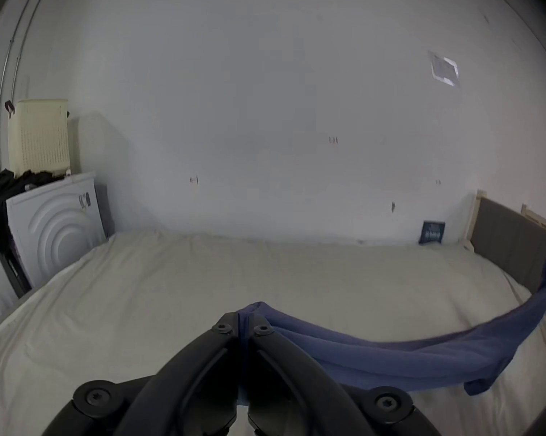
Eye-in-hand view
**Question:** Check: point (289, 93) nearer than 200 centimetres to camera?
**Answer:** yes

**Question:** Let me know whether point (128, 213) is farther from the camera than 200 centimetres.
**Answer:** no

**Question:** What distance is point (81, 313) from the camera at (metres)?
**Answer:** Maybe 0.357 metres.

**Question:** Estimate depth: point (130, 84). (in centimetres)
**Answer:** Looks like 78.3 centimetres.

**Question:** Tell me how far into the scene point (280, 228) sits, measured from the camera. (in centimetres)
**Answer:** 100.1 centimetres from the camera.

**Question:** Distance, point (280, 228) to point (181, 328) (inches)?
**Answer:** Just about 26.6 inches.

